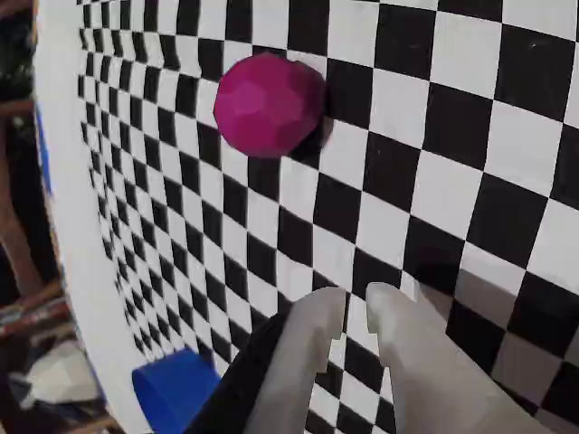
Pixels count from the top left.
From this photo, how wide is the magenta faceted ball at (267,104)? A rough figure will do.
Something like 3cm.

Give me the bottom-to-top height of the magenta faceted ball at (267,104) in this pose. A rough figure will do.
It stands 3cm high.

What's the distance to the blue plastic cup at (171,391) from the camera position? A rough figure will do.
27cm.

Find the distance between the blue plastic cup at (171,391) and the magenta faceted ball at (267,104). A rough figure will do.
Approximately 21cm.

